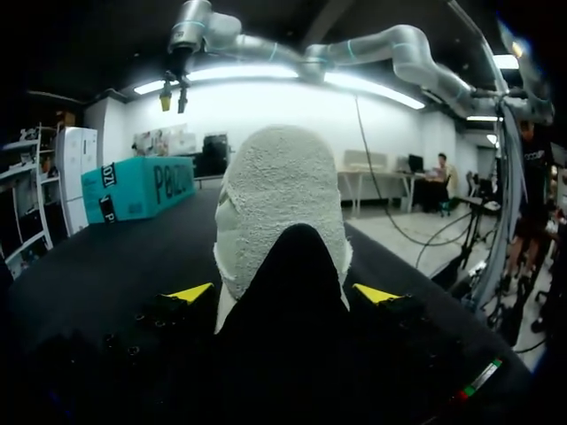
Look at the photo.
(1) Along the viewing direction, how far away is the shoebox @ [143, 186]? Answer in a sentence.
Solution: Its depth is about 0.35 metres.
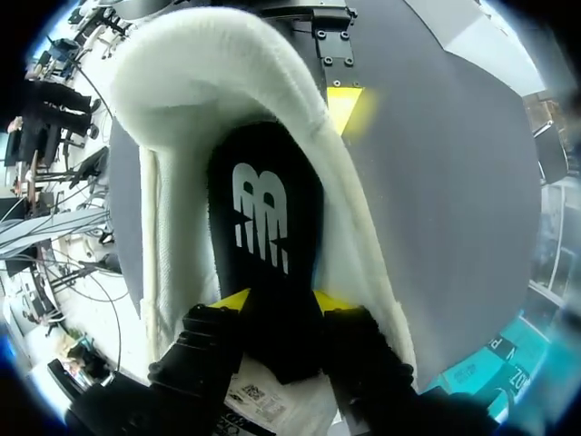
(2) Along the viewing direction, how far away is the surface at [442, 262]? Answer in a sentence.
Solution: Its depth is about 0.13 metres.
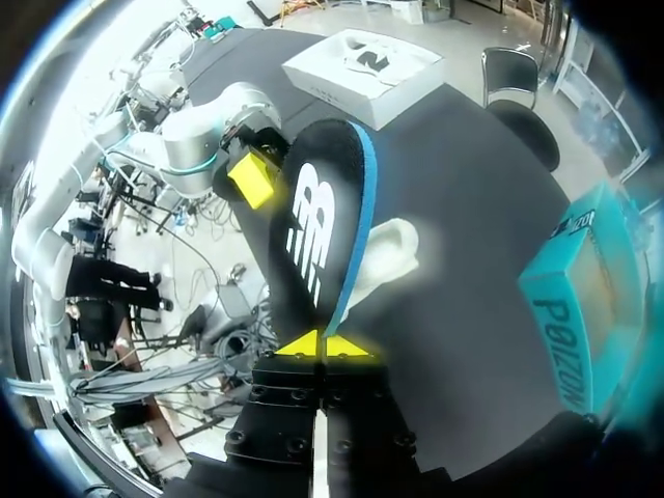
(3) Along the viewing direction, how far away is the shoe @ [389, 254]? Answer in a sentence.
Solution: Its depth is about 0.32 metres.
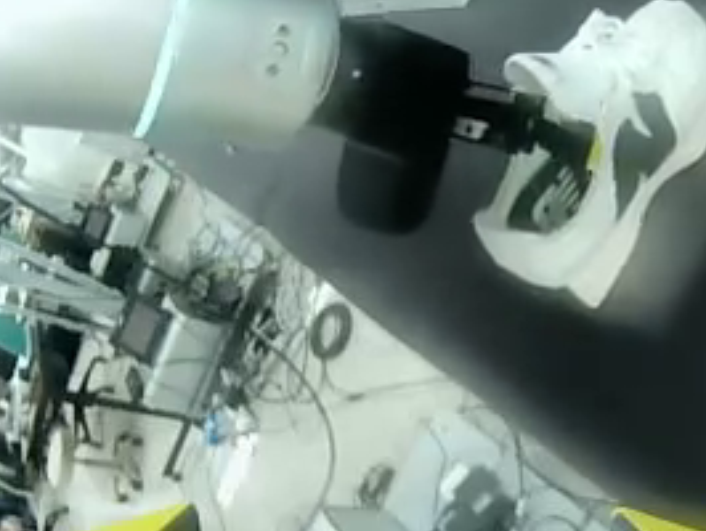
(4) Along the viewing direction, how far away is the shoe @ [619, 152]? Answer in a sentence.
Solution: Its depth is about 0.36 metres.
